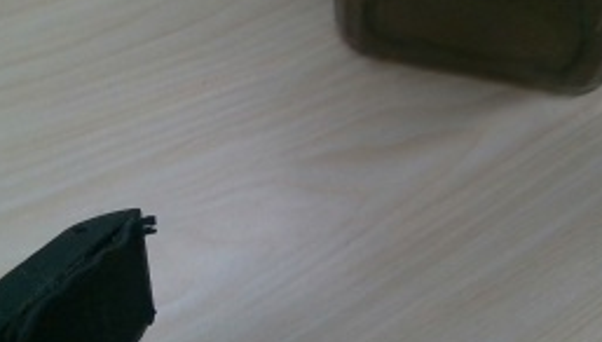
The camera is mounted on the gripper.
Query: Between the point at [26, 66] and the point at [38, 78], how far is it?
(1) 0.04 m (2) 0.01 m (3) 0.02 m
Result: (2)
Query: Report the depth value at the point at [406, 59].
(1) 0.12 m (2) 0.42 m (3) 0.06 m (4) 0.23 m
Result: (4)
Query: Tell me how far into the scene the point at [378, 73] sits, measured from the camera.
(1) 0.22 m (2) 0.16 m
Result: (1)
Query: In this photo, does the point at [26, 66] lie less than 0.1 m from the point the shot was taken from?
(1) No (2) Yes
Result: (1)
Query: Find the depth of the point at [584, 317].
(1) 0.26 m (2) 0.16 m (3) 0.10 m
Result: (2)
Query: How far is the point at [563, 230] from the point at [378, 73]?
(1) 0.05 m (2) 0.10 m
Result: (2)
Query: Camera-to-point at [432, 216] range?
(1) 0.06 m (2) 0.18 m (3) 0.11 m (4) 0.04 m
Result: (2)
